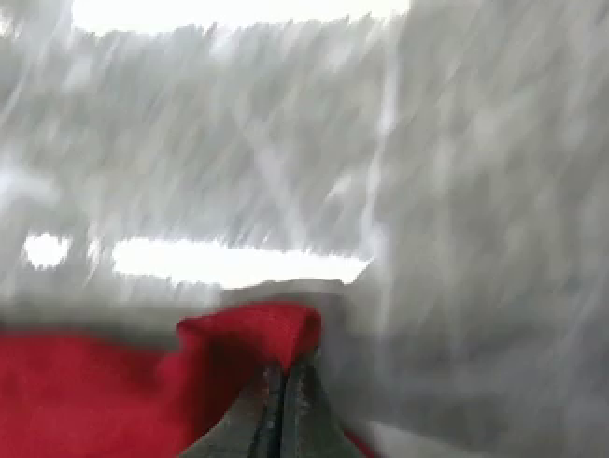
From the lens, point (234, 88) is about 13.6 cm away.
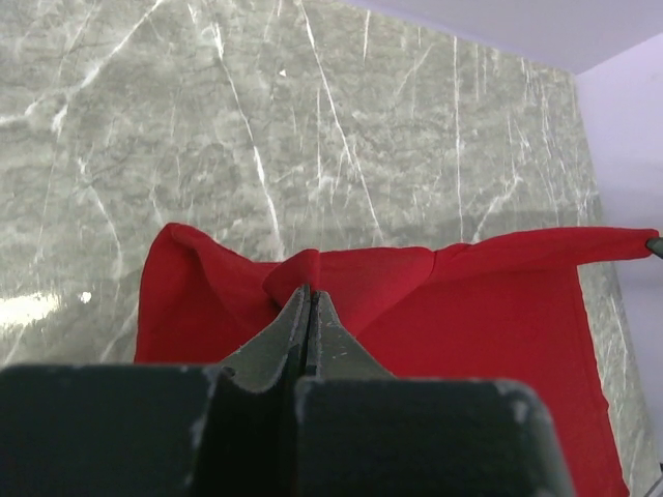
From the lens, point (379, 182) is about 41.7 cm away.
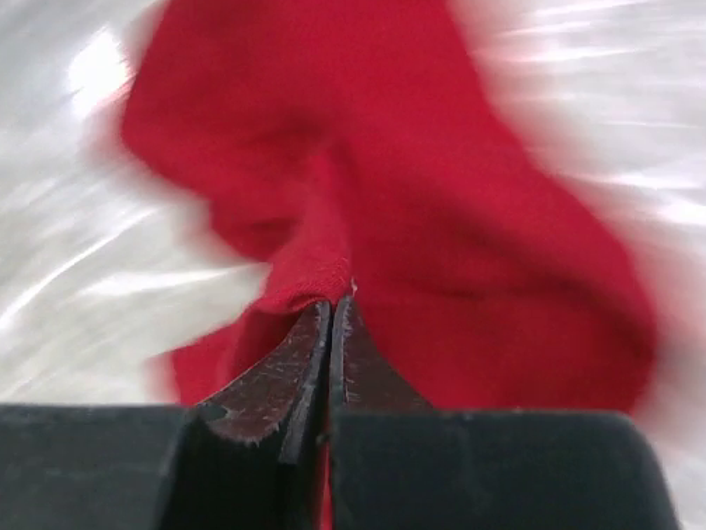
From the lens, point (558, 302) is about 31.3 cm away.
